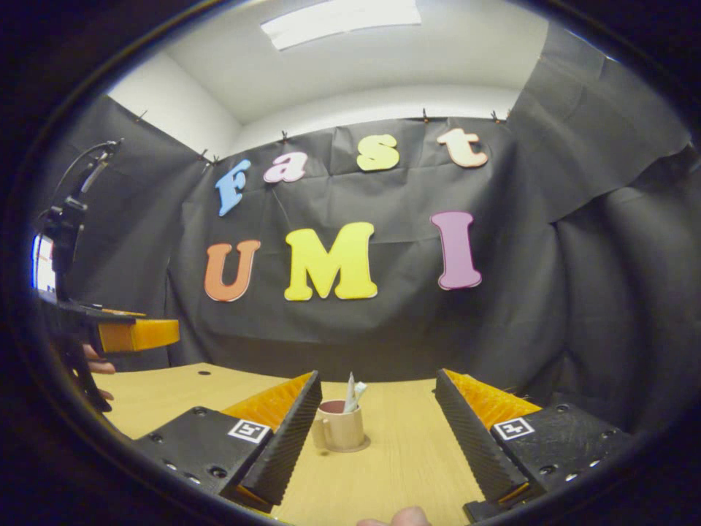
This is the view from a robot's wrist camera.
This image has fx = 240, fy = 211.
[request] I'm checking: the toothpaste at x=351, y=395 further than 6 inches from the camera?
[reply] yes
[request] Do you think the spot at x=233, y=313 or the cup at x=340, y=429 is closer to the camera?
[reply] the cup at x=340, y=429
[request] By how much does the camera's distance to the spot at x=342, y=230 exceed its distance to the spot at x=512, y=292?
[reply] around 8.8 inches
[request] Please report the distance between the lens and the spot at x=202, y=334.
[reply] around 35.7 inches
